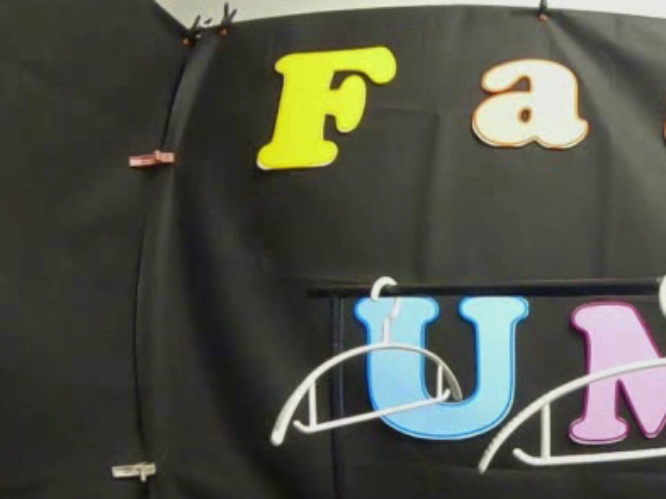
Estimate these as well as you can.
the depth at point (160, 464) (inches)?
43.8
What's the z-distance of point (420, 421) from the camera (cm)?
99.4
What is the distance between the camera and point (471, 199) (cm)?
104.4
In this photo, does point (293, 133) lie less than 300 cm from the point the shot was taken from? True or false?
true
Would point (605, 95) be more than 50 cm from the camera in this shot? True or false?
true
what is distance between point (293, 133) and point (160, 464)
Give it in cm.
86.1
